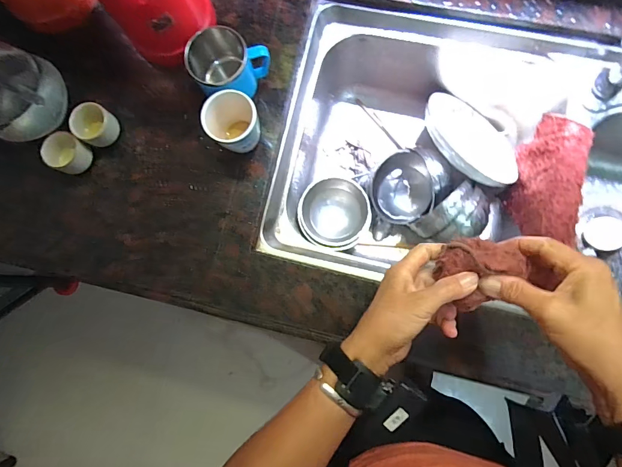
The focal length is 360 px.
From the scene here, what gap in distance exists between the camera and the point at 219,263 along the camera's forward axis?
522 mm

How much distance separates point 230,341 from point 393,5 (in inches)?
44.70

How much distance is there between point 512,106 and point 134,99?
67.2 centimetres

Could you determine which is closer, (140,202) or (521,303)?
(521,303)

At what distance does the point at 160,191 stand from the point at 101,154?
0.11m

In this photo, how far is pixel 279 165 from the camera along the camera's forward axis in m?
0.56

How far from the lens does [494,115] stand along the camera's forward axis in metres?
0.70

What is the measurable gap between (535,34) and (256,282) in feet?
1.81

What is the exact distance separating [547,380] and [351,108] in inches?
22.18

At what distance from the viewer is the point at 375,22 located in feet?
1.97

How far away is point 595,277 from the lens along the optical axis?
29.7 cm

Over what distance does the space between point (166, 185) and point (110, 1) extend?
0.24 m

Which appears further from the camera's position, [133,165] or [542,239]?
[133,165]

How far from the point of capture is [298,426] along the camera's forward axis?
329mm

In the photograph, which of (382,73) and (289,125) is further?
(382,73)

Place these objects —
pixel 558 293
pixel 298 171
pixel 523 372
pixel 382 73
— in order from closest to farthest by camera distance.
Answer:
pixel 558 293 → pixel 523 372 → pixel 298 171 → pixel 382 73

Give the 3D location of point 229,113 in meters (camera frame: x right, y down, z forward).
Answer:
(-0.117, -0.171, 0.518)

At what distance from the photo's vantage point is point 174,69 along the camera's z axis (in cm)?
55.0

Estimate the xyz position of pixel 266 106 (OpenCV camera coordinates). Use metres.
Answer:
(-0.068, -0.193, 0.552)

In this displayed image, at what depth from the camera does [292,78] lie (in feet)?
1.79

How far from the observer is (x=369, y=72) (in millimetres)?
722

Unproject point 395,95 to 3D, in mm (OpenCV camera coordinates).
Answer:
(176, -287, 756)

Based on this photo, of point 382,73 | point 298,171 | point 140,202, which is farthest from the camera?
point 382,73
